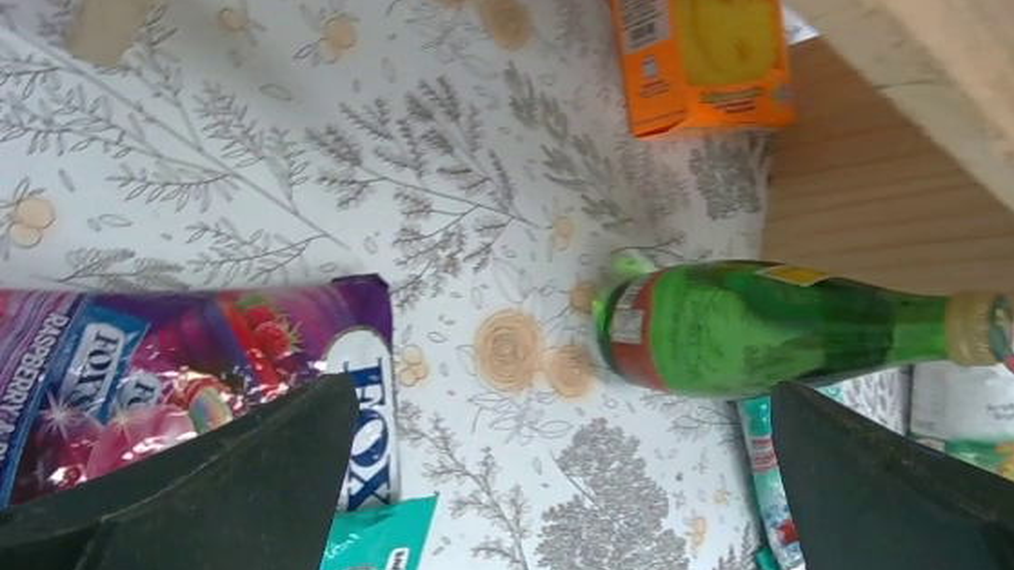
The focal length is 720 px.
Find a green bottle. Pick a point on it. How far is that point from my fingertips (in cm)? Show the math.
Where the fingertips would meet: at (560, 394), depth ≈ 14.9 cm
Green bottle: at (709, 329), depth ≈ 32.4 cm
Forward = object depth - fingertip depth = 32.4 - 14.9 = 17.5 cm
Right of the fingertips ≈ 6.6 cm
Down from the fingertips ≈ -0.8 cm
Distance = √(forward² + right² + down²) = √(17.5² + 6.6² + (-0.8)²) = 18.7 cm
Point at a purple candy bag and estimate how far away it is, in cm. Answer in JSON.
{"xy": [111, 378], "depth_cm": 21.0}
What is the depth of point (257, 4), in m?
0.27
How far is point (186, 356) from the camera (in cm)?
22.4
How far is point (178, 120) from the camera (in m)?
0.25
